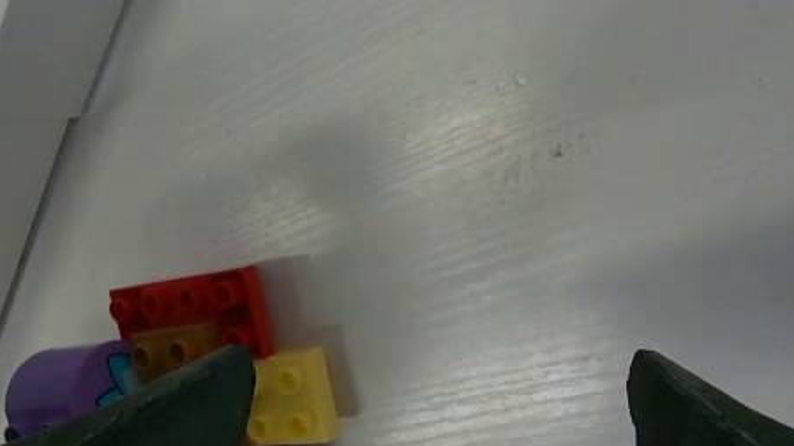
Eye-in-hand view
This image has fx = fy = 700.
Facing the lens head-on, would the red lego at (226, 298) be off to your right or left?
Right.
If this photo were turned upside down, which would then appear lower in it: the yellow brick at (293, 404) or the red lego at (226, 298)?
The red lego.
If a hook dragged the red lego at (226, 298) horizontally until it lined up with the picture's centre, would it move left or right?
Right.
